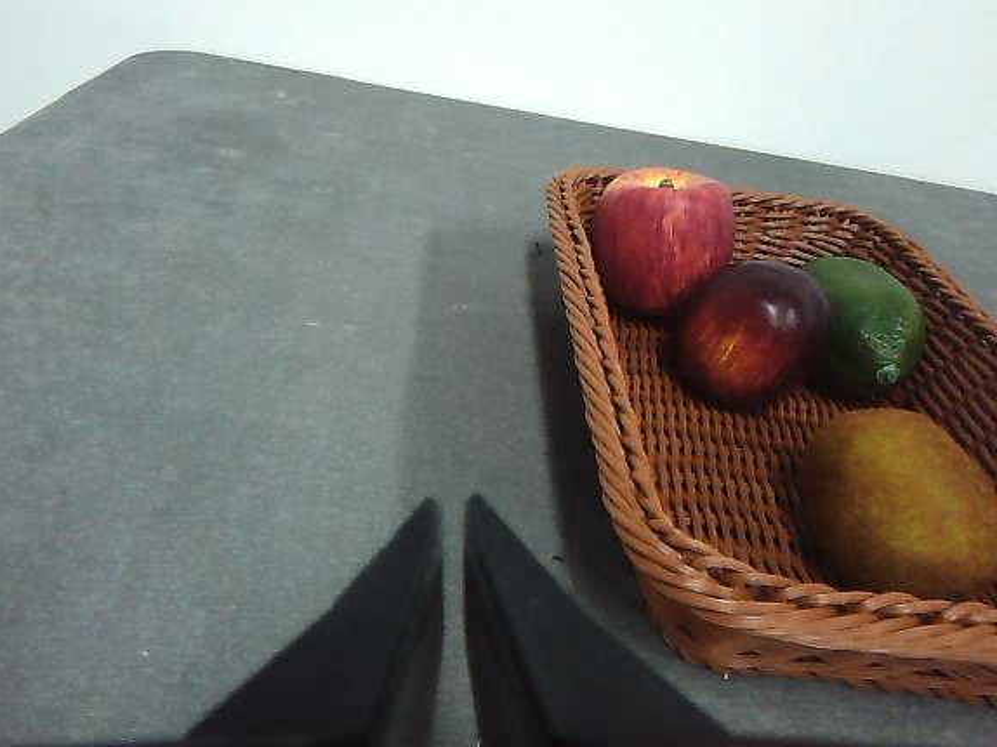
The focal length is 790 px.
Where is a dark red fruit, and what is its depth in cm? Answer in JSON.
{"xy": [751, 327], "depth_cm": 32.1}
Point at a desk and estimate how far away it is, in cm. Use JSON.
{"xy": [198, 348], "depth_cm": 34.1}
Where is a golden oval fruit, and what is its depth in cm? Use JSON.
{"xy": [898, 499], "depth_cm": 24.5}
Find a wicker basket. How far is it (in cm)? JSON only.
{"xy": [634, 433], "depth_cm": 23.6}
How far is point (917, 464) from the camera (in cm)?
25.5
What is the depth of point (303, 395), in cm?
32.5
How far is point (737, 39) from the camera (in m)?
0.68
